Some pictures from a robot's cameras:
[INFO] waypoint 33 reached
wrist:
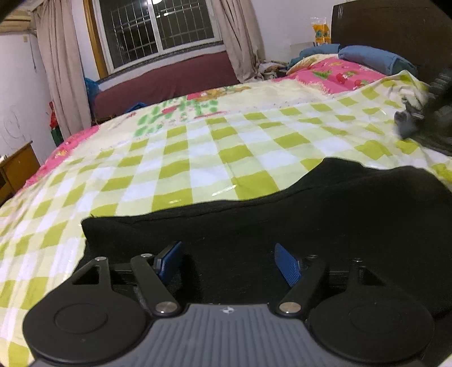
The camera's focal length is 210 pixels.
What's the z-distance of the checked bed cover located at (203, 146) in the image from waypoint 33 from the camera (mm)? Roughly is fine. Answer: 419
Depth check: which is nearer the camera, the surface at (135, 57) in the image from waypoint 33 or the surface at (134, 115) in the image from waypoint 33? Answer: surface at (134, 115) in the image from waypoint 33
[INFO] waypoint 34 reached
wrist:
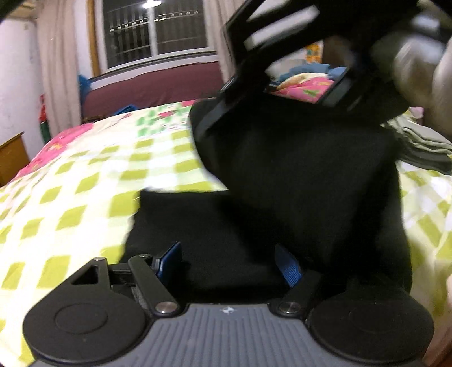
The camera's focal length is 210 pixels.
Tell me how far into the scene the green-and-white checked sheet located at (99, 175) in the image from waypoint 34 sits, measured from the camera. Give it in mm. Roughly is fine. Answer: 389
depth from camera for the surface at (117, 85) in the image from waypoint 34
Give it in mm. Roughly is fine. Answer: 1764
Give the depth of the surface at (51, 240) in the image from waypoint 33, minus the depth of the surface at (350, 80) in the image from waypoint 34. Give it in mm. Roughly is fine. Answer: 140
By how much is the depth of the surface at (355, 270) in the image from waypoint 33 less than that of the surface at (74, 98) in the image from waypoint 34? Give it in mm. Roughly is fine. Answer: 1529
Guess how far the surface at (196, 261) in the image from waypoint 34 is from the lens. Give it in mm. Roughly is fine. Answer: 155
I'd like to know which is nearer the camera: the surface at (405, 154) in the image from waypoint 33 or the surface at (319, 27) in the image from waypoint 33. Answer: surface at (405, 154) in the image from waypoint 33
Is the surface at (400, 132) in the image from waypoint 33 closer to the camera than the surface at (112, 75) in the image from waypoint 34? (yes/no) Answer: Yes.
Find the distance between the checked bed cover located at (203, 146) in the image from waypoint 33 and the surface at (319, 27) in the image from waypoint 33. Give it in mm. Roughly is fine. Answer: 1673
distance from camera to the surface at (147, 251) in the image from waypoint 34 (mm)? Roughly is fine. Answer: 165
